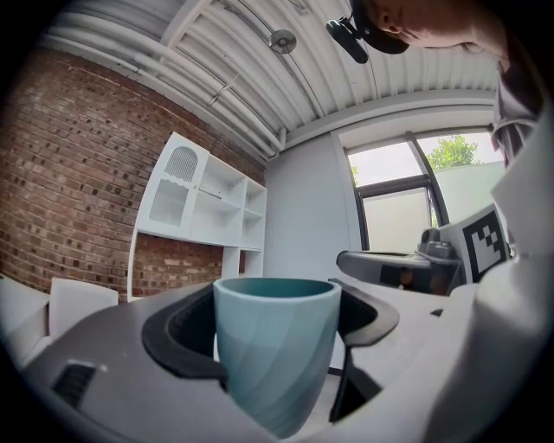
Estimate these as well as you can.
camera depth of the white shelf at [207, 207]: 104.7 cm
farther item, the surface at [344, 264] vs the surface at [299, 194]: the surface at [299, 194]
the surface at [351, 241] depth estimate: 105.4 cm
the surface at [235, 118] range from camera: 112.8 cm
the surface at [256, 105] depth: 130.7 cm
